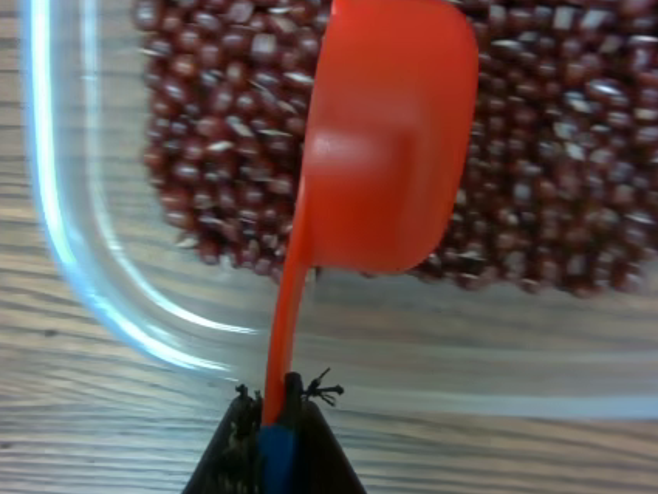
Could you check if the spot at <479, 452> is closer to the camera than 40cm?
yes
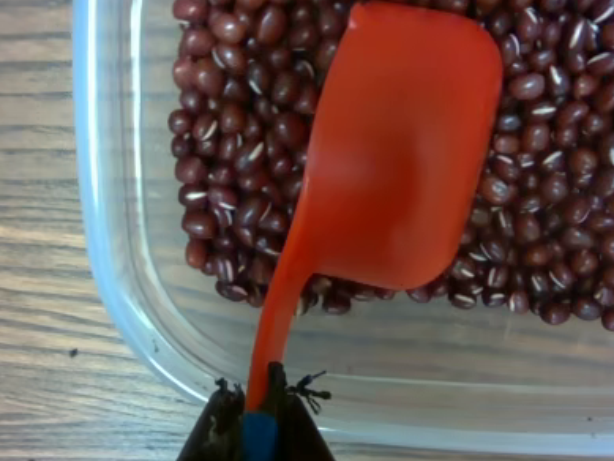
Could you check if the spot at <546, 267> is closer to the camera than 20cm?
yes
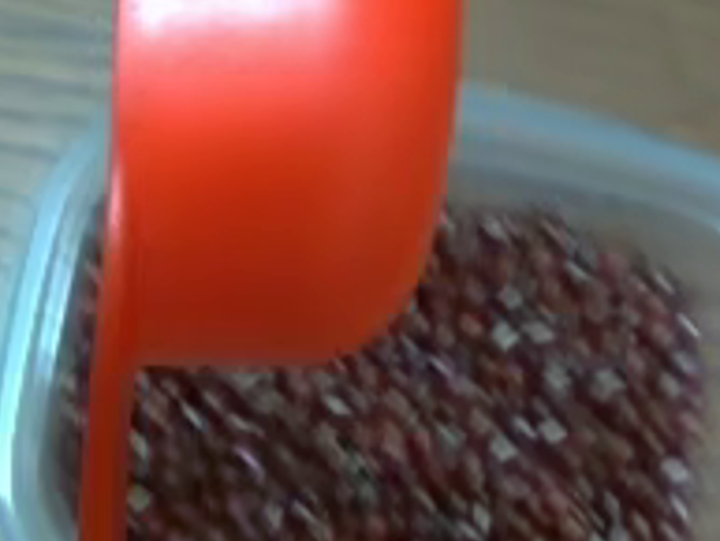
Could you check if the spot at <166, 393> is closer to the camera than 11cm?
no
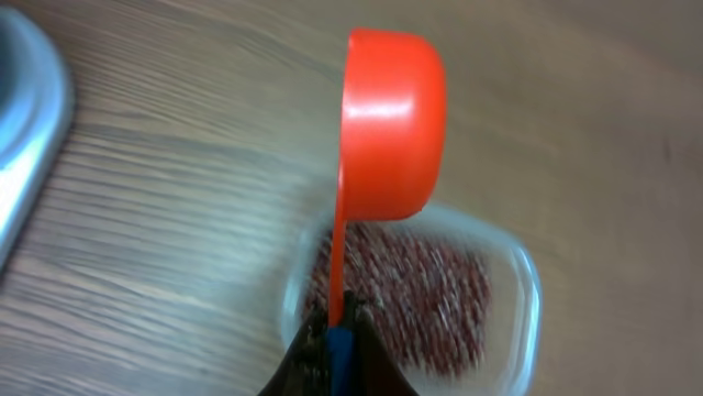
Could you check if the spot at <413, 293> is closer to the camera than 60cm?
yes
